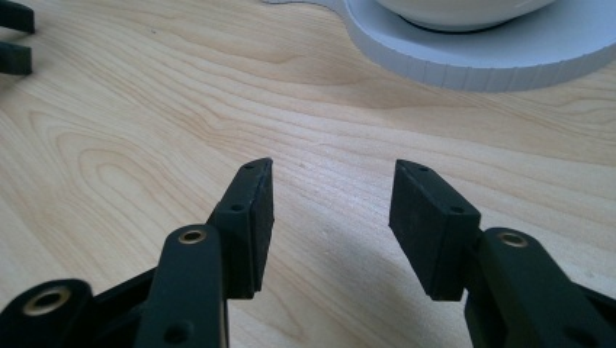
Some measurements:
1. From the camera's point of view, is the spot at pixel (x=298, y=122) or the spot at pixel (x=137, y=245) farther away?
[1] the spot at pixel (x=137, y=245) [2] the spot at pixel (x=298, y=122)
[2] the spot at pixel (x=298, y=122)
2. Which of the spot at pixel (x=599, y=181) and the spot at pixel (x=71, y=218) is at the front, depth-wise?
[1] the spot at pixel (x=71, y=218) [2] the spot at pixel (x=599, y=181)
[2] the spot at pixel (x=599, y=181)
3. Give me the range from the camera to the spot at pixel (x=37, y=242).
[1] 9.3 centimetres [2] 5.4 centimetres [3] 16.2 centimetres
[3] 16.2 centimetres
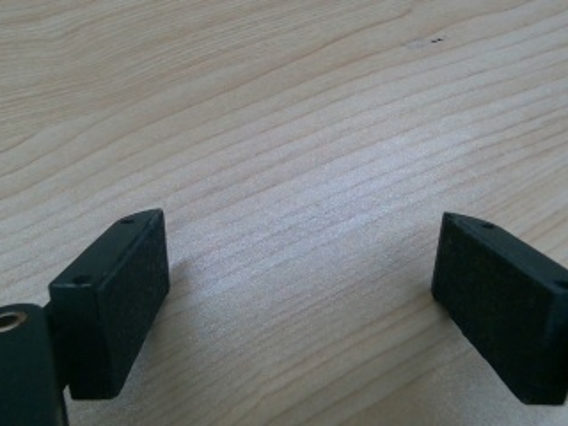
4. From the camera's point of view, is the spot at pixel (x=134, y=252) or the spot at pixel (x=43, y=279) farther away?
[1] the spot at pixel (x=43, y=279) [2] the spot at pixel (x=134, y=252)
[1] the spot at pixel (x=43, y=279)
5. Which of the spot at pixel (x=478, y=265) and the spot at pixel (x=561, y=22) is at the front, depth-wise?
[1] the spot at pixel (x=561, y=22) [2] the spot at pixel (x=478, y=265)
[2] the spot at pixel (x=478, y=265)
6. Give me the range from the camera to the spot at pixel (x=158, y=78).
[1] 25.4 centimetres [2] 14.2 centimetres
[2] 14.2 centimetres
